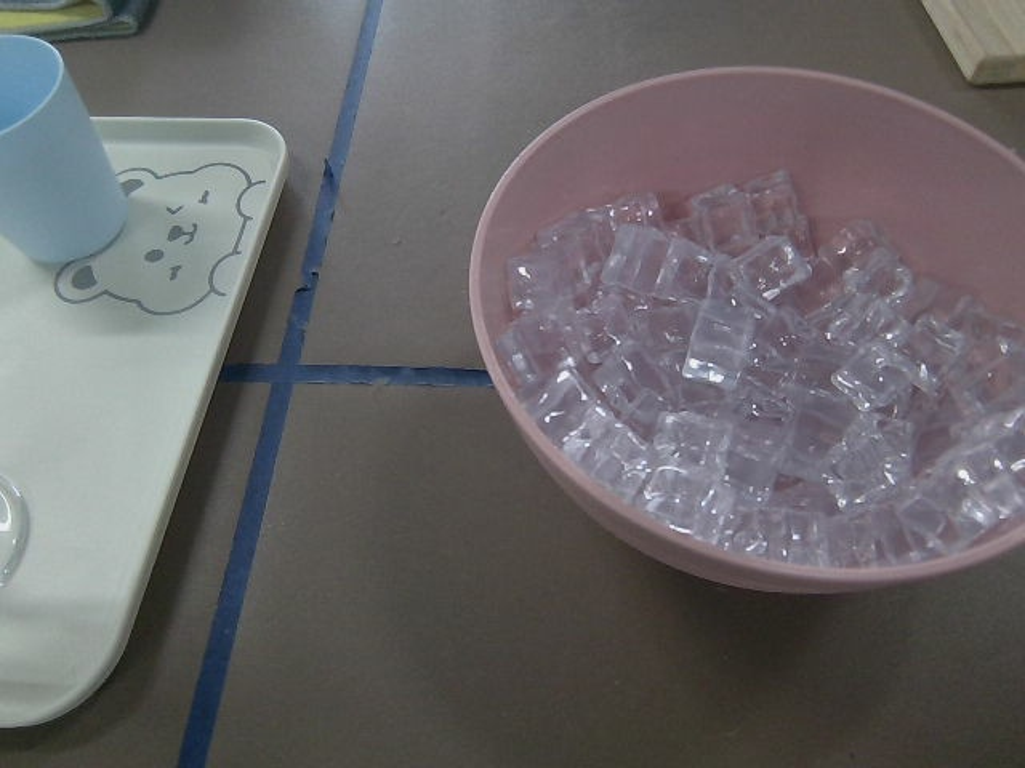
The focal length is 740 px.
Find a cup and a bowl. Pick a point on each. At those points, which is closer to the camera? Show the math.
Cup: at (61, 199), depth ≈ 34.9 cm
Bowl: at (870, 152), depth ≈ 29.2 cm
Compare the depths: 29.2 < 34.9
Closer: bowl
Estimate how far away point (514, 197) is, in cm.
27.1
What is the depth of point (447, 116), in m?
0.429
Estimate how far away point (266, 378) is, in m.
0.339
